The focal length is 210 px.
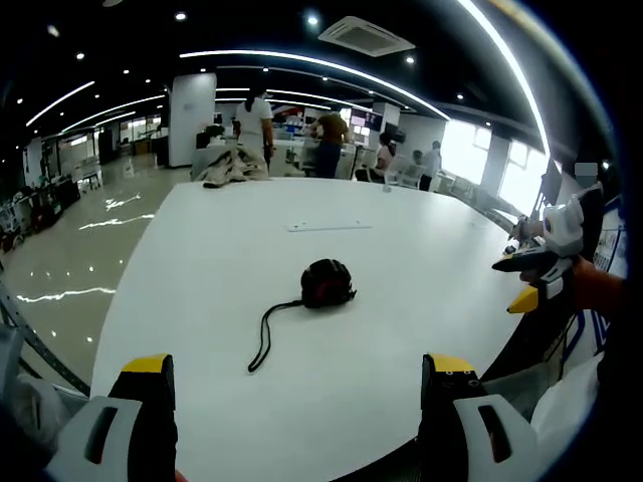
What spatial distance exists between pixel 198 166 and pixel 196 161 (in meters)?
0.040

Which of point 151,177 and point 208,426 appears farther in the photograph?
point 151,177

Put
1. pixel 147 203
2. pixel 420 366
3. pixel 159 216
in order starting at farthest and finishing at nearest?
pixel 147 203
pixel 159 216
pixel 420 366

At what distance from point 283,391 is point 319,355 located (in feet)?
0.267

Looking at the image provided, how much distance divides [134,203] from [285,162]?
2753 mm

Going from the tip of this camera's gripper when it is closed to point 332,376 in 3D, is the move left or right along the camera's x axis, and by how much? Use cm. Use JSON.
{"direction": "right", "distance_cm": 3.2}

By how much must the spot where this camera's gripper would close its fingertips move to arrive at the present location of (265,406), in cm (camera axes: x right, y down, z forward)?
(-5.9, 14.0, 10.9)

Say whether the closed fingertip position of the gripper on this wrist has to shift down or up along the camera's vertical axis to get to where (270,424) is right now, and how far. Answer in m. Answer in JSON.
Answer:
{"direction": "down", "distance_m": 0.156}

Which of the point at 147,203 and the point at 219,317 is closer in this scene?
the point at 219,317

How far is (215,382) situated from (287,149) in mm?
3574

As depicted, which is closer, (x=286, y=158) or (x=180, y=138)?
(x=286, y=158)

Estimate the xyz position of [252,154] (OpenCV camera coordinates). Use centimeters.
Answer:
(-33.0, -60.2, 113.9)

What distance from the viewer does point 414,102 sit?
468.6 cm

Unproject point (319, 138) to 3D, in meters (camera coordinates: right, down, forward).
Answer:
(0.185, -1.823, 2.958)

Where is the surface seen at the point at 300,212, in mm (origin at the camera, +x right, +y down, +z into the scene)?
(-25, -150, 737)

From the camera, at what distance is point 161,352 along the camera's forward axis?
0.824 ft

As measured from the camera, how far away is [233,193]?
838 millimetres

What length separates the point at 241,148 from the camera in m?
1.154

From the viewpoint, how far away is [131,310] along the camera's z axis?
29.5 centimetres

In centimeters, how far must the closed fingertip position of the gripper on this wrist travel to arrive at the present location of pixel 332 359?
21.3

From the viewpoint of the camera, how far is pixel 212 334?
0.305m

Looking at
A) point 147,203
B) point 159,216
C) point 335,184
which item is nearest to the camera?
point 159,216

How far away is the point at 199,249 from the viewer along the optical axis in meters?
0.485

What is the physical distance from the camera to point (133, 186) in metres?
3.241

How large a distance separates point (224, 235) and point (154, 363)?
1.689 ft

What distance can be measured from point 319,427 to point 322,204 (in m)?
0.761

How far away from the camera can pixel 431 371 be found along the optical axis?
7.9 cm
